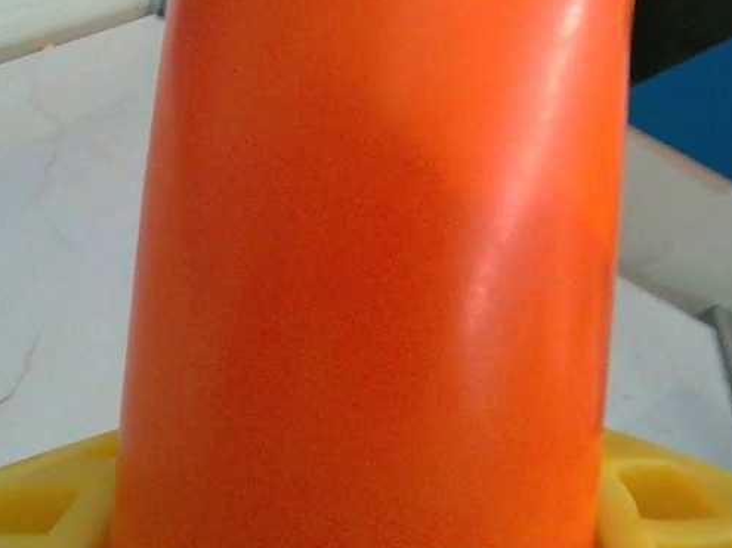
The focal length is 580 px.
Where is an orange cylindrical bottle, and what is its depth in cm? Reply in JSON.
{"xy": [373, 313], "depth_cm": 5.1}
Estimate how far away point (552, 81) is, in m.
0.055
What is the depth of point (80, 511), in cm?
6.3
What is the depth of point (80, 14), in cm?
57.5
